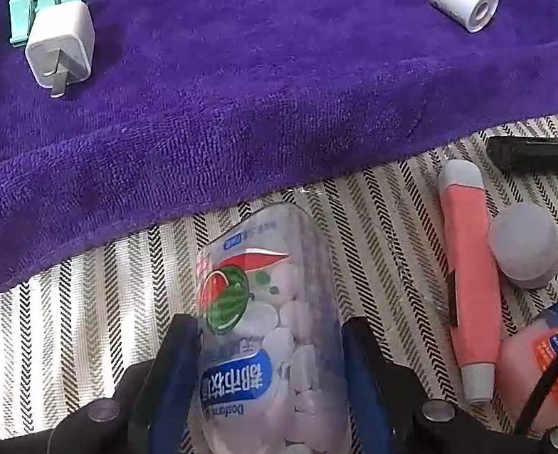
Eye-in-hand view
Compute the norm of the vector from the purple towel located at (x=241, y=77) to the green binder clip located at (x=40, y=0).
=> 4.7 in
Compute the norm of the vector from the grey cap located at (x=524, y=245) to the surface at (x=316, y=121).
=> 3.2 in
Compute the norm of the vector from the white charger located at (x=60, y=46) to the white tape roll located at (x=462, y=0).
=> 7.8 in
